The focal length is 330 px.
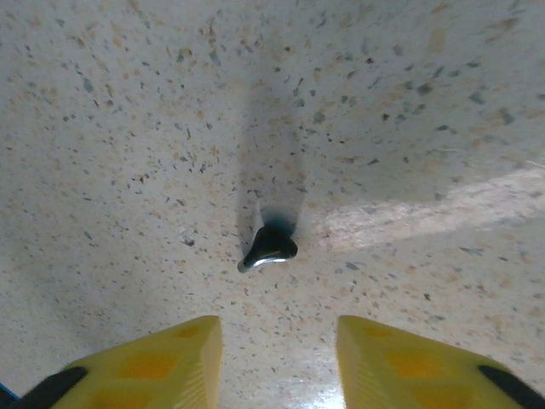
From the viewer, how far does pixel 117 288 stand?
7.68 inches

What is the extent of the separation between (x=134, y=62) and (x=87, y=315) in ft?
0.633

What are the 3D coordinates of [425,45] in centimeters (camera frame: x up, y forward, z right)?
(4.0, 8.0, 3.7)

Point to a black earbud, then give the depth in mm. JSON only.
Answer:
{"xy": [268, 246], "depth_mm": 123}

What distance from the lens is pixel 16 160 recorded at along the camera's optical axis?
0.524 feet

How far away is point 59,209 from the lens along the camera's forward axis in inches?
6.71

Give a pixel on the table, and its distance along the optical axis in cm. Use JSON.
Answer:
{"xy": [128, 128], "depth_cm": 12.5}

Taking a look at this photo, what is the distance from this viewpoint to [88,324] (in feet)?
0.779

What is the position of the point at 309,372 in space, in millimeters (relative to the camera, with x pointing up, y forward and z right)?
(-88, 177, 19)

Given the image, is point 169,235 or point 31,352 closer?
point 169,235

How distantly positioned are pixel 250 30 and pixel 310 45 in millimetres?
17

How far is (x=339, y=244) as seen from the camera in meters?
0.123

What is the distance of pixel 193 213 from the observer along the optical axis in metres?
0.139

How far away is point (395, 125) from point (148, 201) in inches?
4.10

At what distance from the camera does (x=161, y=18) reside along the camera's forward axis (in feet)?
0.322

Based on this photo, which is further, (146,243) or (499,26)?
(146,243)

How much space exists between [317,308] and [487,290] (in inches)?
2.57

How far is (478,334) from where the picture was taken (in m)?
0.125
